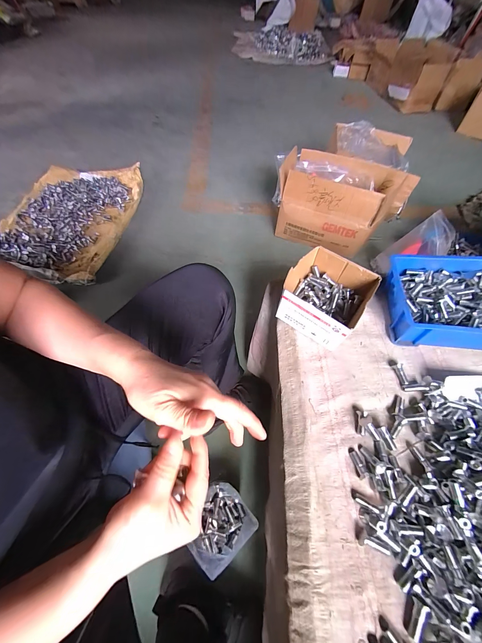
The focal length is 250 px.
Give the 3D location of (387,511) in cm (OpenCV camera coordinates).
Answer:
(19.4, 25.1, 33.6)

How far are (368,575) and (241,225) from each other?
112.2cm

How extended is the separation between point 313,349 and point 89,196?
1298mm

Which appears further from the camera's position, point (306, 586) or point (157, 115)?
point (157, 115)

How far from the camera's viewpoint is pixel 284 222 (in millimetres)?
1051

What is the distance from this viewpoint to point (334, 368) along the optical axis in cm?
45.5

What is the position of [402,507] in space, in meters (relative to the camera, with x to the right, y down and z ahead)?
(0.213, 0.246, 0.337)

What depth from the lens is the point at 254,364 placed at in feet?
2.24

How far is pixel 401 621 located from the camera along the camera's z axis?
0.29 meters

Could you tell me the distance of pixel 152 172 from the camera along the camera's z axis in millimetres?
1388

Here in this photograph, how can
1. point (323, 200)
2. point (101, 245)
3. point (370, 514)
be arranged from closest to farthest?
1. point (370, 514)
2. point (323, 200)
3. point (101, 245)

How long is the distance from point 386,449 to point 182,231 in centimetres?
105.2

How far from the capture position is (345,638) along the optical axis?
280mm

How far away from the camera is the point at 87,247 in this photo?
3.389 feet

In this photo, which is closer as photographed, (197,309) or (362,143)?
(197,309)

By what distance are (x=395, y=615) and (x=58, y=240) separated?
136.8cm

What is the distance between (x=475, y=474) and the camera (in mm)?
349

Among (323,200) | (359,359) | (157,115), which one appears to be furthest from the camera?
(157,115)

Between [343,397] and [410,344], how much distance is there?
0.18m

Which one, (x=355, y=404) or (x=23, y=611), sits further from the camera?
(x=355, y=404)

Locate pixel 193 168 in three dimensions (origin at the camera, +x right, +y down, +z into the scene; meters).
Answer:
(-0.271, -0.880, 1.465)

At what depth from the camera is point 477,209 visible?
128.2 centimetres

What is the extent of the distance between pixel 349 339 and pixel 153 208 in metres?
1.12
